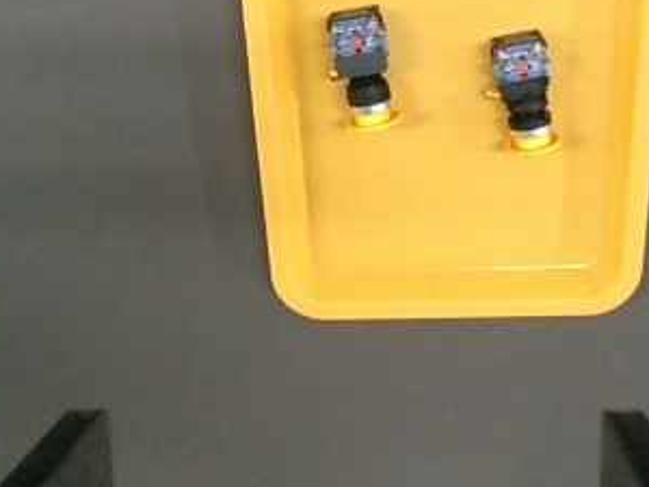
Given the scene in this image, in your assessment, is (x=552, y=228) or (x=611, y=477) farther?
(x=552, y=228)

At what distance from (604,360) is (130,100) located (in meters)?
0.411

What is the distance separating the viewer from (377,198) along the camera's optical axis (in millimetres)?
609

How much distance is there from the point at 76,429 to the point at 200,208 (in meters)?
0.487

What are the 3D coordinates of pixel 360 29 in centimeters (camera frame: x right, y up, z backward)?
(2.3, 13.5, -51.7)

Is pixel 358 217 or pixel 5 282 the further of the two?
pixel 5 282

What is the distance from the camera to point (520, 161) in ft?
1.917

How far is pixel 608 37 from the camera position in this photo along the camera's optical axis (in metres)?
0.534

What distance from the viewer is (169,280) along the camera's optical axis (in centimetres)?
66.3

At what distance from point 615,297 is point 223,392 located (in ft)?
1.054

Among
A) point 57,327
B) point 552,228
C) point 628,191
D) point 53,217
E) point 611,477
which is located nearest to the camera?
point 611,477

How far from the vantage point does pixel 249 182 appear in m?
0.616

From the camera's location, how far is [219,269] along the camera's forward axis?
65.4 cm

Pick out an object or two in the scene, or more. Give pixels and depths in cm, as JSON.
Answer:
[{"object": "yellow tray", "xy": [457, 228], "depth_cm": 61.5}]

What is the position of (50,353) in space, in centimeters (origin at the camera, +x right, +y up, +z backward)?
(-21.8, -8.6, -70.7)

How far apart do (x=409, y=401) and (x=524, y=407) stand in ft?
0.306

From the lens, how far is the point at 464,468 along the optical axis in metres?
0.723

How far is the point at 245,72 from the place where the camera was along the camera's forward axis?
575mm
